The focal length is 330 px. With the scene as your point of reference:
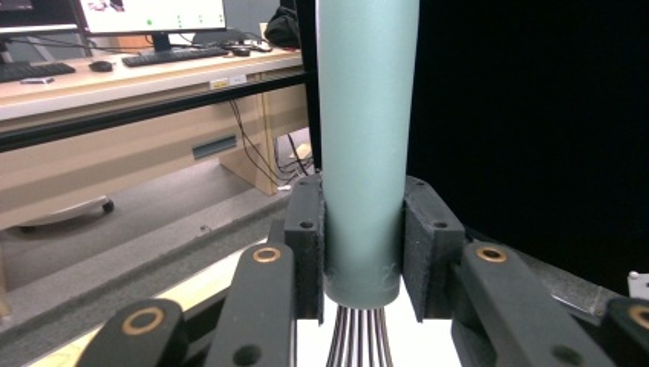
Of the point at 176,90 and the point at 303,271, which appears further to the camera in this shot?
the point at 176,90

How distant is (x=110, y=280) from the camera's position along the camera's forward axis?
135.9cm

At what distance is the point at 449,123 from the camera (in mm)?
927

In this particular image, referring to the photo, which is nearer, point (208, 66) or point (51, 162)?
point (51, 162)

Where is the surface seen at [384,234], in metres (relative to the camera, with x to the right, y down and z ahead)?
(0.017, 0.014, 0.092)

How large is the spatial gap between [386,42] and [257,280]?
0.197 feet

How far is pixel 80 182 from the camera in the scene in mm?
1243

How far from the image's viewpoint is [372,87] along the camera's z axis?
8.0cm

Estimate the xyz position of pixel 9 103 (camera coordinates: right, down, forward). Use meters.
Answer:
(-0.944, -0.242, 0.991)

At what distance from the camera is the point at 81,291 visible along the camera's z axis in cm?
130.5

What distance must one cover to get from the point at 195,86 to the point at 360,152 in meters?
1.41

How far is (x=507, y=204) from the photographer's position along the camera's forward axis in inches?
34.70

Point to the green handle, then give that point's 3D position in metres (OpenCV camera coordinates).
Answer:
(366, 153), at (0.011, -0.008, 0.085)

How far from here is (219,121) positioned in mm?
1516

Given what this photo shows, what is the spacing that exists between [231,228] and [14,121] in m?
0.90

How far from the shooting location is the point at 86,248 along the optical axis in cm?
152.0

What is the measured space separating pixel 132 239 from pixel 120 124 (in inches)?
32.45

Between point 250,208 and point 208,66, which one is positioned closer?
point 208,66
